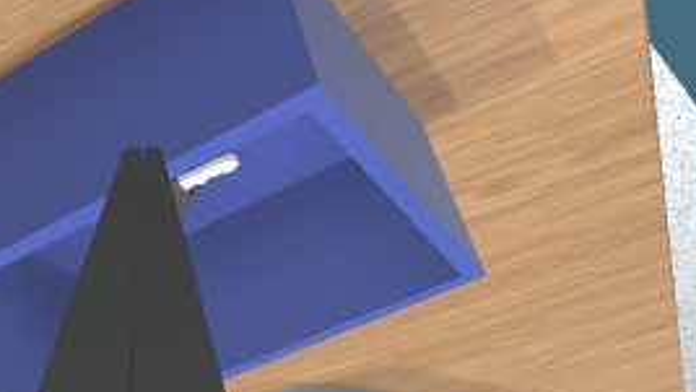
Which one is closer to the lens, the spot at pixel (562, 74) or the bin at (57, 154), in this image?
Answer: bin at (57, 154)
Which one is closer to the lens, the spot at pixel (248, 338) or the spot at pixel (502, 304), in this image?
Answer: spot at pixel (248, 338)
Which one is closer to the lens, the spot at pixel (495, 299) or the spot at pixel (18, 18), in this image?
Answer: spot at pixel (18, 18)
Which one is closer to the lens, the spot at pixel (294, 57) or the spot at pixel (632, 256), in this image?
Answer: spot at pixel (294, 57)
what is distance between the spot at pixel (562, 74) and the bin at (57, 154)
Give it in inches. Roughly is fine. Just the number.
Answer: 7
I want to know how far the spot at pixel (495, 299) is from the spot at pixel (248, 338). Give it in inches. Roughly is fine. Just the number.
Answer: 7
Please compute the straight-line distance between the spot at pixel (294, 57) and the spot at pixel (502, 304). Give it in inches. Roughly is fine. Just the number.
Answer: 11
